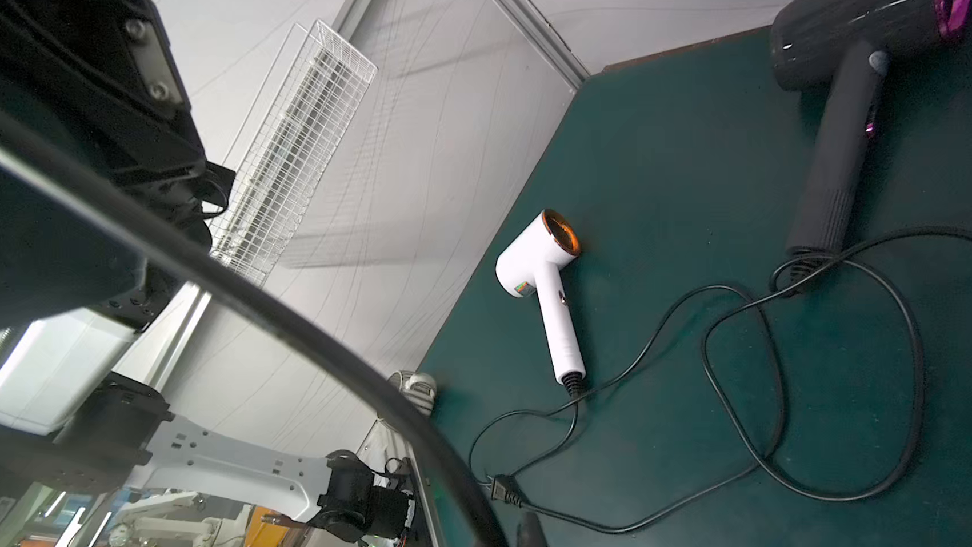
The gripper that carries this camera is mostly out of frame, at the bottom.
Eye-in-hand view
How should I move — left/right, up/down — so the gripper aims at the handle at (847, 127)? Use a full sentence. The sideways and vertical offset from the gripper's axis to the handle at (847, 127) is 266 mm right and 77 mm up.
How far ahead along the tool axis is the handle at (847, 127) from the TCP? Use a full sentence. Only counting the approach direction, the handle at (847, 127) is forward of the fingertip plane by 271 mm.
